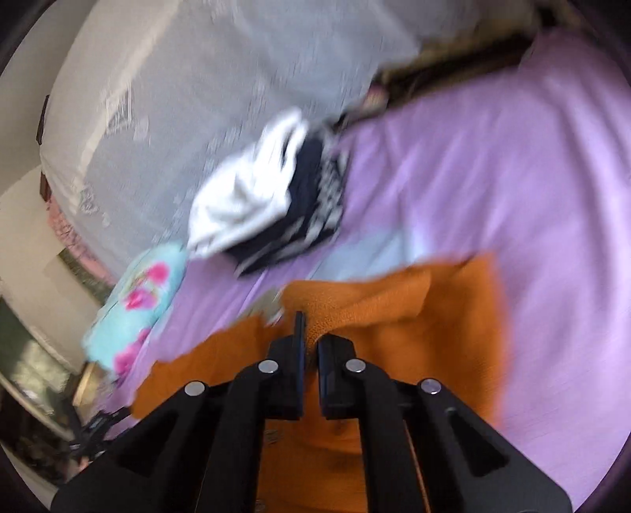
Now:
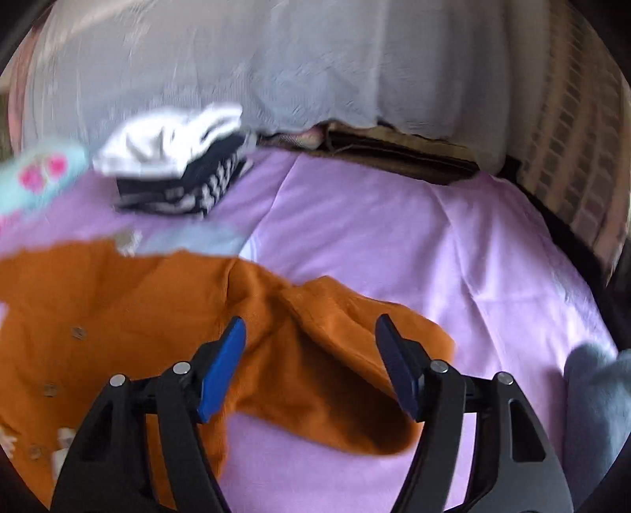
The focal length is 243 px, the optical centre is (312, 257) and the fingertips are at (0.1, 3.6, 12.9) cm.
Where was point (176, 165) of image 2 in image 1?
[276, 201]
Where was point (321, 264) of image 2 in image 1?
[503, 214]
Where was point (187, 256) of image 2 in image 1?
[353, 290]
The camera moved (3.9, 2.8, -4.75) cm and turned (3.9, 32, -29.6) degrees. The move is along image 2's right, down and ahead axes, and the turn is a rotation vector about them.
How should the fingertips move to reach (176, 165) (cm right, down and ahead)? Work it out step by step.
Same point in image 1: (276, 201)
Lens distortion: too large to triangulate
Depth by eye: about 26.1 cm
Right of the camera: about -17.5 cm
Down from the camera: about -11.9 cm
Offset = (right, down, depth) - fingertips = (-17.5, -11.9, 26.1) - (0.1, 3.6, 12.9) = (-17.6, -15.5, 13.2) cm
Would closing now pinch that exact spot? no
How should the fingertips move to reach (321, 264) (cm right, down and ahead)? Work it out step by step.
Same point in image 1: (503, 214)
Lens distortion: too large to triangulate
Depth by eye: about 25.7 cm
Right of the camera = (x - centre x) * depth / focal length = (321 - 312) * 25.7 / 243 = 1.0 cm
Down from the camera = (y - centre y) * depth / focal length = (264 - 257) * 25.7 / 243 = 0.7 cm
Offset = (right, down, depth) - fingertips = (1.0, 0.7, 25.7) - (0.1, 3.6, 12.9) = (0.9, -2.9, 12.8) cm
Would closing now pinch that exact spot? no
